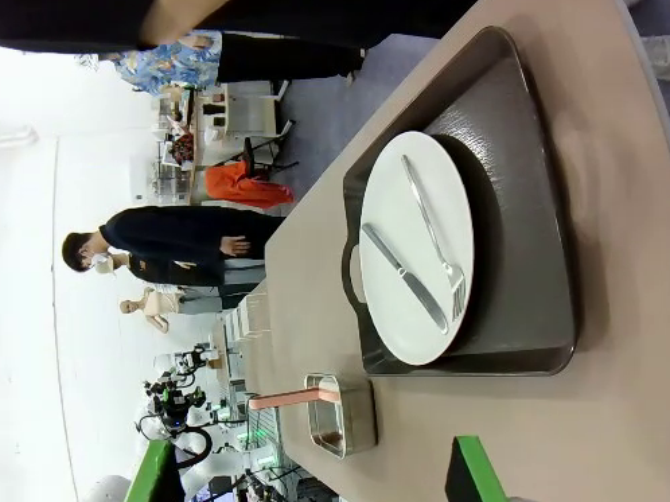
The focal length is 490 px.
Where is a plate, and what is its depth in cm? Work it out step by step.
Position in the image: (404, 323)
Edge pixels: (416, 132), (416, 364)
Span in pixels = 364 - 132 = 232 px
Real span ~ 25.5 cm
Distance = focal length * real span / span in pixels = 490 * 25.5 / 232 = 53.9 cm
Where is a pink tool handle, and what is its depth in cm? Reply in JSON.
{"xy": [308, 395], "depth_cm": 74.2}
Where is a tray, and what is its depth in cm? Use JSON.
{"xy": [478, 108], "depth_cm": 41.6}
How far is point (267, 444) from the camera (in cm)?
237.7
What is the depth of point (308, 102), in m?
3.57
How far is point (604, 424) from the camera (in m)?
0.31
